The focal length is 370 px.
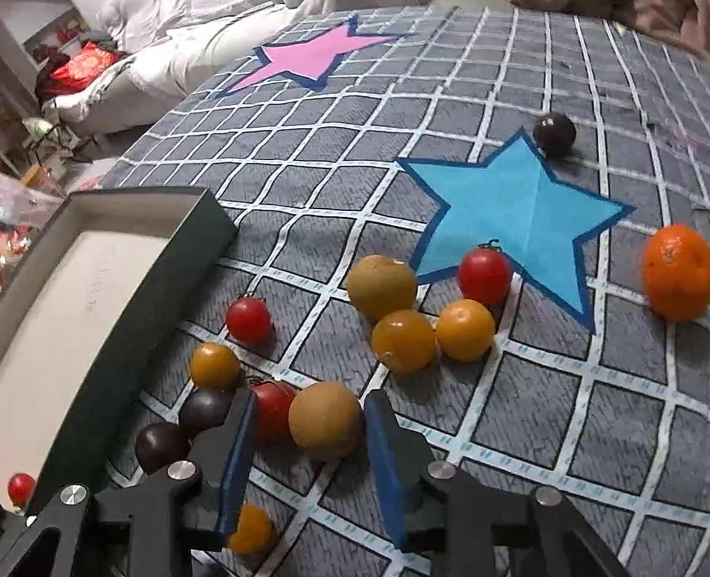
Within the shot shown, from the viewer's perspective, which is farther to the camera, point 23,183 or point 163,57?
point 163,57

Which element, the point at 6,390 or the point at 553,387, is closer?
the point at 553,387

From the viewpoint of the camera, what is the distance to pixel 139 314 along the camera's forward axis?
0.503 ft

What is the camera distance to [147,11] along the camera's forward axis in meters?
1.532

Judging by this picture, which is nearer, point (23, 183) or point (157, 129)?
point (157, 129)

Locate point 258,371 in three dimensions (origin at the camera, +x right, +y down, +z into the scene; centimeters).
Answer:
(-4.1, 3.6, 15.2)

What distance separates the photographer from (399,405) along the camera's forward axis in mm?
130

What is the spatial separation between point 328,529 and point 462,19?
48.8 cm

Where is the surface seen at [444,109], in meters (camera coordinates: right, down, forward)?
(0.064, -0.123, 0.229)

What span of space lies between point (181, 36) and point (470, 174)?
1.682m

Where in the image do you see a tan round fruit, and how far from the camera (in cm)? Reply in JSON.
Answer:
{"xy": [325, 420], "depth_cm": 10.7}

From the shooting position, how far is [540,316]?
135 mm

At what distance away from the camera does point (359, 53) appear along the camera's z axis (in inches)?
12.90

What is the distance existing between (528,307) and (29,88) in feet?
16.307

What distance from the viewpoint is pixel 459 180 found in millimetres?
186

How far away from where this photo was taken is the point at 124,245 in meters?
0.232

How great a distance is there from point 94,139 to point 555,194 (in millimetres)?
3251

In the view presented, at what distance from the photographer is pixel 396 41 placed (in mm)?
329
